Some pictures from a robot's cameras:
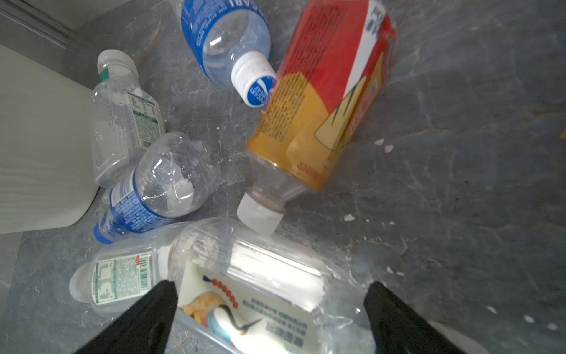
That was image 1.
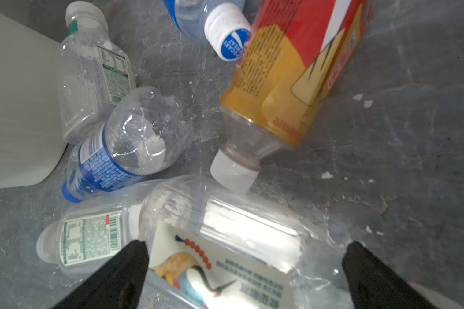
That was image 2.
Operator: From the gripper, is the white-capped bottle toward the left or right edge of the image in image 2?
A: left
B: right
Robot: A
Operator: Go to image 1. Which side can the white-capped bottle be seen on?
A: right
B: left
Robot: B
